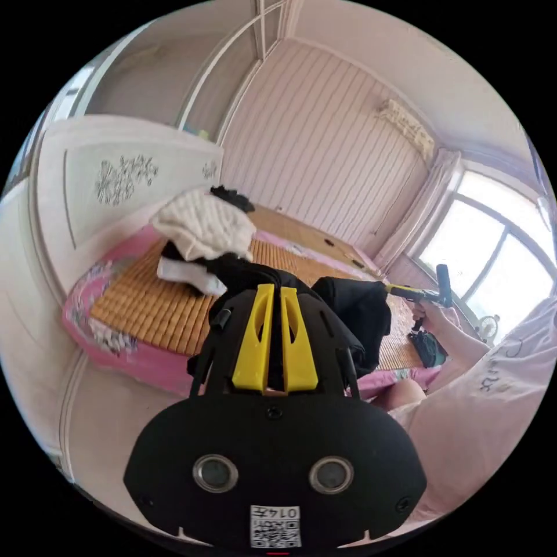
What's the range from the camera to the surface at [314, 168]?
approximately 168.6 centimeters
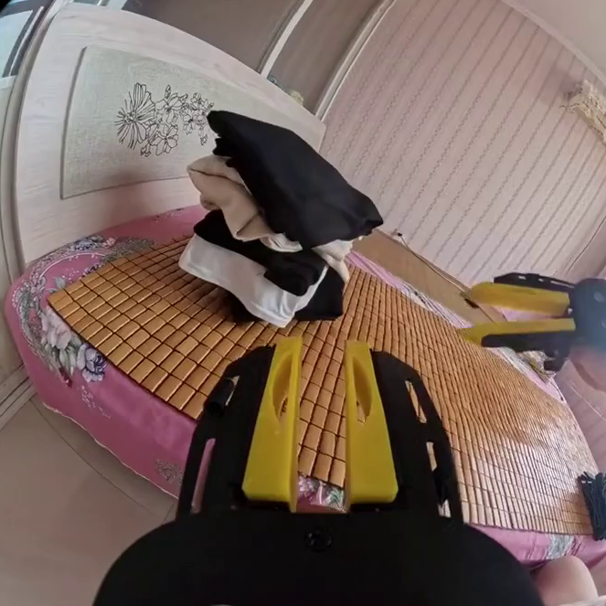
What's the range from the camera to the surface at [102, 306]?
approximately 37.8 centimeters
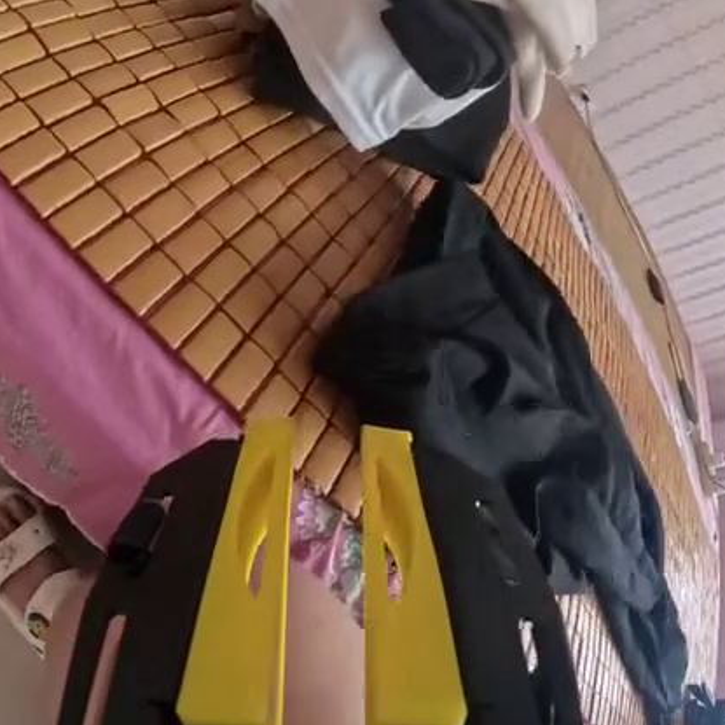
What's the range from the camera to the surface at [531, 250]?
approximately 68.3 centimeters
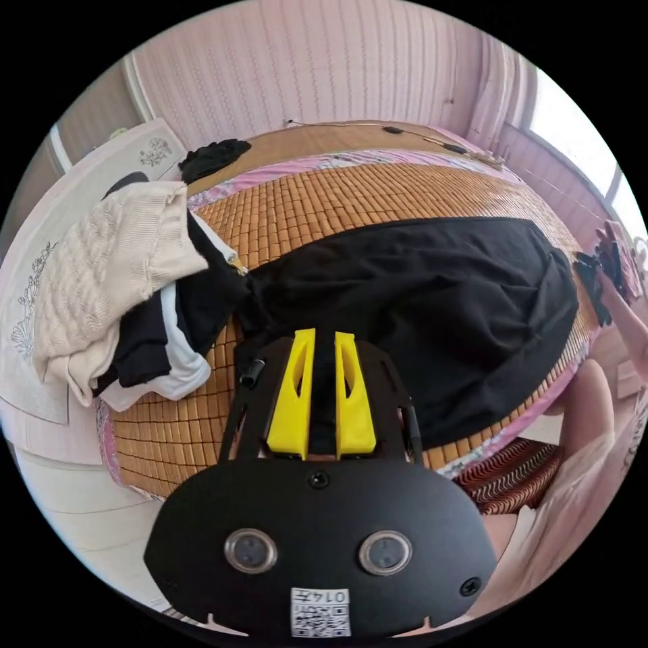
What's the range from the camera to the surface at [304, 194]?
approximately 46.2 centimeters
